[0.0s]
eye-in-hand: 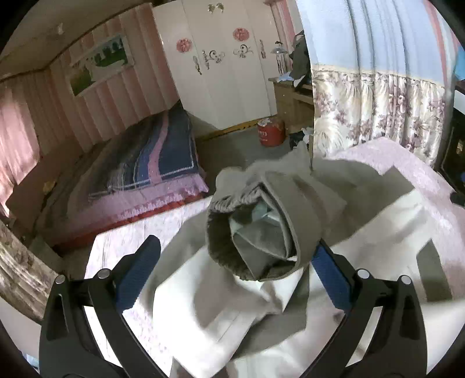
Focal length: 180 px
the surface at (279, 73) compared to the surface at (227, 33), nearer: the surface at (227, 33)
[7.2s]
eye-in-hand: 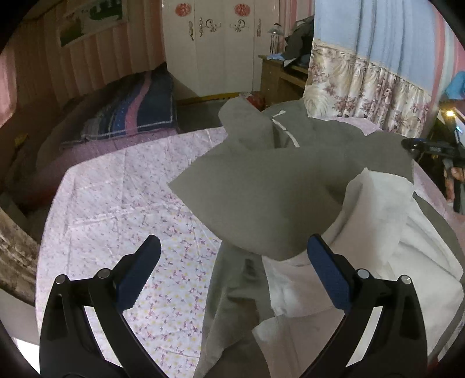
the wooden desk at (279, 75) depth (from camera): 1.5 meters
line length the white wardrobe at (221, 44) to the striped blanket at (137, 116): 1.7 meters
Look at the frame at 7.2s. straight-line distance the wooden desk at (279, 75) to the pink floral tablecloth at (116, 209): 1.8 meters
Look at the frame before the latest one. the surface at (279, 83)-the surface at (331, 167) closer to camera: the surface at (331, 167)
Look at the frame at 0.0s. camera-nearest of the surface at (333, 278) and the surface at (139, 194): the surface at (333, 278)
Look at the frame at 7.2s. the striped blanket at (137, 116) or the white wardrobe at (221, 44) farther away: the white wardrobe
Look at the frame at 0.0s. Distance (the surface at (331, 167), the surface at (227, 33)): 2.3 meters
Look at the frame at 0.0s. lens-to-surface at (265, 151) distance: 1.9 meters
